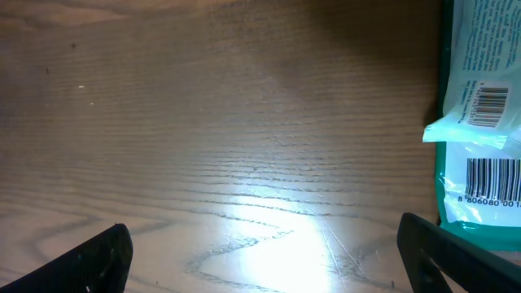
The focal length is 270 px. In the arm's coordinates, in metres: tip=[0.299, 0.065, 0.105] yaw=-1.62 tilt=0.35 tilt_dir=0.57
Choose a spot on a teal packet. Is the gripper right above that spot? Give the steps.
Teal packet: at (478, 169)
Going straight down, the gripper lands at: (290, 168)
Gap right in the image ≈ 0.123 m
Gap up in the image ≈ 0.009 m
Image right, in the arm's axes = (cos(yaw), sin(yaw)) = (cos(-1.62), sin(-1.62)) = (-0.049, -0.999)
Image up, in the arm's axes = (-sin(yaw), cos(yaw)) = (0.999, -0.049)
Move = gap right * image right + gap up * image up = 0.123 * (-0.049, -0.999) + 0.009 * (0.999, -0.049) = (0.003, -0.123) m
Target = tip + move = (0.299, 0.065) + (0.003, -0.123) = (0.302, -0.058) m
Length of the move = sqrt(0.003^2 + (-0.123)^2) = 0.123 m
Lined up (within 0.02 m)? 0.123 >= 0.02, so no
